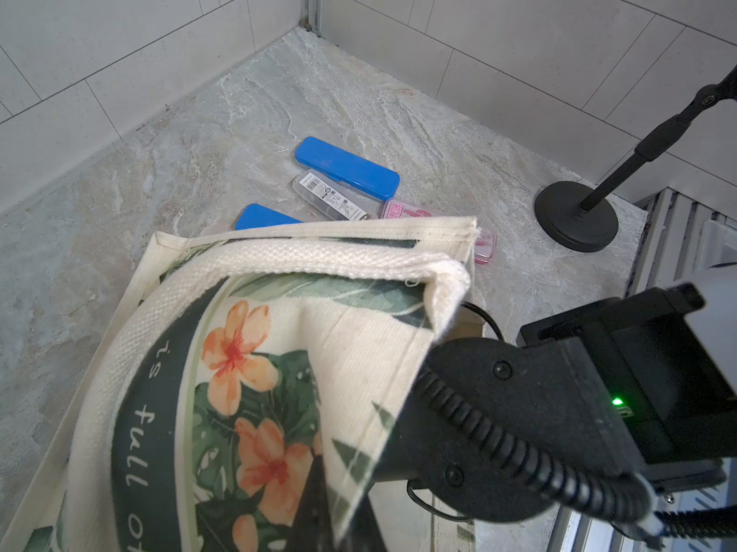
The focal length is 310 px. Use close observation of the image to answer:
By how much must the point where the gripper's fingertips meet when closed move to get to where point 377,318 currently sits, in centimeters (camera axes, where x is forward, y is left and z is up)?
(0.5, -1.2, 4.1)

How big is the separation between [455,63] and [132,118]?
0.554 metres

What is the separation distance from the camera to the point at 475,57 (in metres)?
0.573

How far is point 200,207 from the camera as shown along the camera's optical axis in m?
0.404

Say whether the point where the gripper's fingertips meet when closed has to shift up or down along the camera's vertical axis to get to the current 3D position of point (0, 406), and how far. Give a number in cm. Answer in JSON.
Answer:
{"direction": "down", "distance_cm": 6.7}

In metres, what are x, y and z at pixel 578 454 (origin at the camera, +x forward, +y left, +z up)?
(0.098, -0.063, -0.051)

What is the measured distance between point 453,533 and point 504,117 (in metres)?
0.611

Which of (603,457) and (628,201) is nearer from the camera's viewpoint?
(603,457)

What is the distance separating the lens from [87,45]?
0.374 meters

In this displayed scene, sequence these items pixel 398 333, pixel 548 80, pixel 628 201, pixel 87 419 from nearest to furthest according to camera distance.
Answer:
pixel 398 333 < pixel 87 419 < pixel 548 80 < pixel 628 201

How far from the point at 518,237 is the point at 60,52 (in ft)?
2.101

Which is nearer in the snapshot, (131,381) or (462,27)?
(131,381)

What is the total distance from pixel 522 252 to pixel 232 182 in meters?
0.422

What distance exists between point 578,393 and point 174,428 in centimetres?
14.6

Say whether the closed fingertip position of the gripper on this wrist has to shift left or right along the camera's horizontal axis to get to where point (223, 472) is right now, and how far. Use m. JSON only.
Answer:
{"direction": "left", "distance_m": 0.042}

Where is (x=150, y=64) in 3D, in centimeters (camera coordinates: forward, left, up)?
(44.2, 32.8, 29.7)

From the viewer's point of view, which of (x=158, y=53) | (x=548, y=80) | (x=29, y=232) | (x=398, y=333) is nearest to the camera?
(x=398, y=333)

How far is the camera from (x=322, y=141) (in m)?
0.479

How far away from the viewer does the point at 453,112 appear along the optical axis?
1.883ft

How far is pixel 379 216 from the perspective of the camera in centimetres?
44.3

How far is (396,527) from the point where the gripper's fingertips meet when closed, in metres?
0.254

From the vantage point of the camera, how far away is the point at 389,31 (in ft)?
2.014

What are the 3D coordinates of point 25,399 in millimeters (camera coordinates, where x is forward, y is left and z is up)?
(272, 345, -116)

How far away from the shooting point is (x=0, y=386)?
0.272 meters

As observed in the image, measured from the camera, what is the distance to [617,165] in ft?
1.876

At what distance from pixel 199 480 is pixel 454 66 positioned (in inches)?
26.95

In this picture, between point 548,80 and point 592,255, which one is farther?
point 548,80
